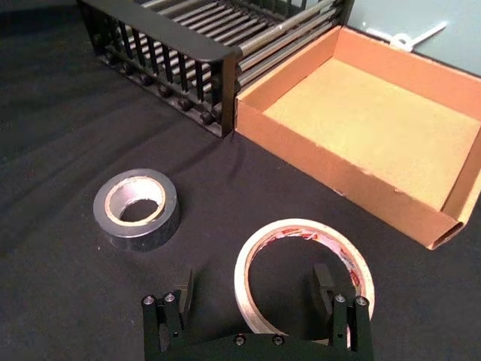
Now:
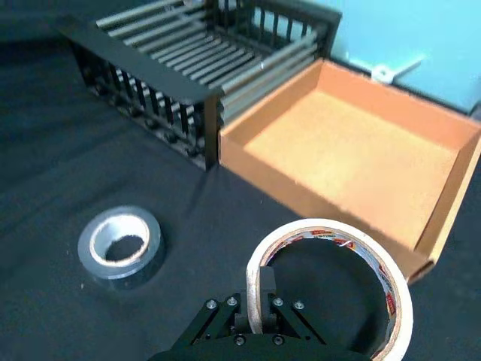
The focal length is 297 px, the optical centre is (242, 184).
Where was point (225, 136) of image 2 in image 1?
[243, 101]
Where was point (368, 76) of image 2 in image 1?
[387, 44]
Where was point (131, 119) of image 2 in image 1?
[143, 88]
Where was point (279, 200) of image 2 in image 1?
[298, 166]
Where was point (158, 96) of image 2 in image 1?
[172, 63]
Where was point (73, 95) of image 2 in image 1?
[83, 64]
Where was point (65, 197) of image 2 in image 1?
[79, 162]
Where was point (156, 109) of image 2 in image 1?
[170, 76]
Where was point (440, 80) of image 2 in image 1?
[465, 46]
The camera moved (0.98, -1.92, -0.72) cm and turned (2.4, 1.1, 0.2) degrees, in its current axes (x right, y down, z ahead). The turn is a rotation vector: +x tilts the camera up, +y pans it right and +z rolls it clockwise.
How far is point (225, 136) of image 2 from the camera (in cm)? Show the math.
Same point in image 1: (243, 101)
Lens distortion: small
With the camera's turn undone = (243, 101) rotated by (-2.4, -1.1, -0.2) degrees = (237, 114)
Parallax in y = 114 - 136 = -22 px
Pixels from centre = 114 - 184 = -70 px
Depth = (focal length * move down - pixels from centre * move ahead) / parallax = (297 * (-1.92) - (-70) * (-0.72)) / (-22) = (-570.24 - 50.4) / (-22) = -620.64 / (-22) = 28.2 cm
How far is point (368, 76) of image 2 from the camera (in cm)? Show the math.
Same point in image 1: (387, 44)
Lens distortion: small
With the camera's turn undone = (387, 44) rotated by (-2.4, -1.1, -0.2) degrees = (377, 60)
Parallax in y = 60 - 76 = -16 px
Pixels from centre = 60 - 184 = -124 px
Depth = (focal length * move down - pixels from centre * move ahead) / parallax = (297 * (-1.92) - (-124) * (-0.72)) / (-16) = (-570.24 - 89.28) / (-16) = -659.52 / (-16) = 41.2 cm
